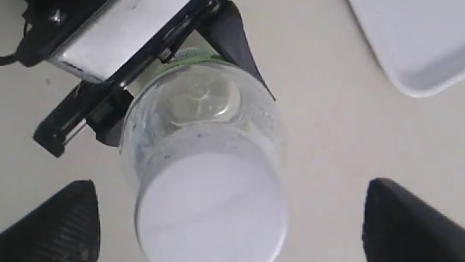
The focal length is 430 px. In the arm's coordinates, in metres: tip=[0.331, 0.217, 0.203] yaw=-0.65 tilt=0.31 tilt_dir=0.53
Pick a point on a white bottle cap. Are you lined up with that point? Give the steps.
White bottle cap: at (213, 213)
Where the gripper would land: (233, 212)
Error right in the picture ≈ -0.006 m
Error up in the picture ≈ 0.001 m
Picture right, in the arm's axes = (cos(yaw), sin(yaw)) = (cos(-0.65), sin(-0.65)) = (0.796, -0.605)
Picture up, in the arm's axes = (-sin(yaw), cos(yaw)) = (0.605, 0.796)
Move = error right · picture right + error up · picture up = -0.006 · (0.796, -0.605) + 0.001 · (0.605, 0.796) = (-0.004, 0.004) m
New position = tip + move = (0.331, 0.217) + (-0.004, 0.004) = (0.327, 0.221) m
Distance to move = √((-0.004)² + 0.004²) = 0.006 m
Lined up (within 0.02 m)? 0.006 < 0.02, so yes
